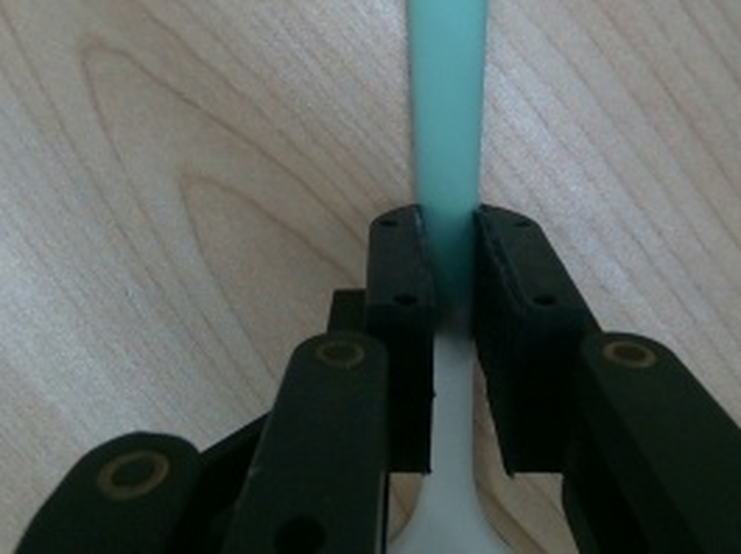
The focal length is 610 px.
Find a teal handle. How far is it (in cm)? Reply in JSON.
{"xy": [454, 160], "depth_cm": 9.4}
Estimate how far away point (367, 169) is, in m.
0.108
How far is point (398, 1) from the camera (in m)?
0.105
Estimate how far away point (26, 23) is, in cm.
10.3
